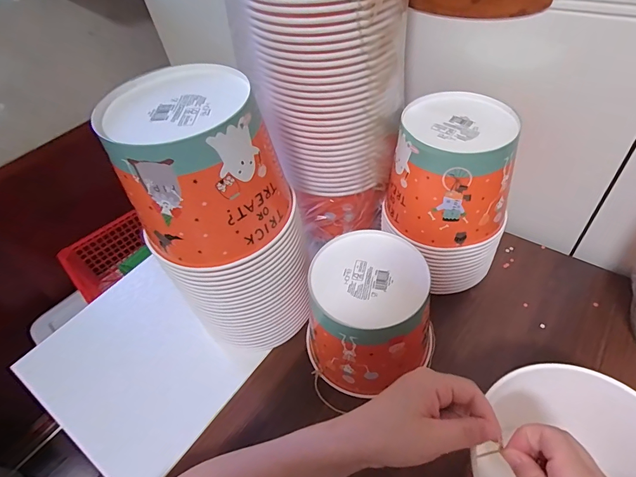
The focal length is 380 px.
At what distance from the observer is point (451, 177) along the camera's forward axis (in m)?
0.400

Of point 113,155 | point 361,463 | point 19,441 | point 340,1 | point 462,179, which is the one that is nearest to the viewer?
point 361,463

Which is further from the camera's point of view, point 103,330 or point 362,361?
point 103,330

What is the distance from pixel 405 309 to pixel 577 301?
11.71 inches

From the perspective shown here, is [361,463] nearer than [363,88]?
Yes

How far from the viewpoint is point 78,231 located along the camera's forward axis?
1018 mm

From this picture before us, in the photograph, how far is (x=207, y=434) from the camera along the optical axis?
44.5 cm

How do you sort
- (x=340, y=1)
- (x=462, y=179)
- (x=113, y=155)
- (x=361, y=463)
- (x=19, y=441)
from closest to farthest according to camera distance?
1. (x=361, y=463)
2. (x=113, y=155)
3. (x=340, y=1)
4. (x=462, y=179)
5. (x=19, y=441)

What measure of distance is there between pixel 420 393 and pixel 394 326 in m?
0.101

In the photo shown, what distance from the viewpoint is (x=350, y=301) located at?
394 mm

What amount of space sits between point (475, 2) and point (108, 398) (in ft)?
2.412

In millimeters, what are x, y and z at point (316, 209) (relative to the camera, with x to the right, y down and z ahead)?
(0, -40, 519)

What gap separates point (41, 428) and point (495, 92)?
1.433m

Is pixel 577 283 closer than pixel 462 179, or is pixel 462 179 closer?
pixel 462 179

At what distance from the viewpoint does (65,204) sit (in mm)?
941

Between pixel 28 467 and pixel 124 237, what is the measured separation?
71.4 cm

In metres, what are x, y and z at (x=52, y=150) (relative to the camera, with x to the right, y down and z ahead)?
(-0.540, -0.180, 0.812)

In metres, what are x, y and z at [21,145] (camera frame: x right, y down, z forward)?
(-0.658, -0.207, 0.889)

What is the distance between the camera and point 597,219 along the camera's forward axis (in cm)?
50.9

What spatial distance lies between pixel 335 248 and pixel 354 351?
117 millimetres

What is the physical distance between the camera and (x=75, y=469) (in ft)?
3.860

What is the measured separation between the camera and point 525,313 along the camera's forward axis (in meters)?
0.495

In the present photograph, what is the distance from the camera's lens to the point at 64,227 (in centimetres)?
97.5
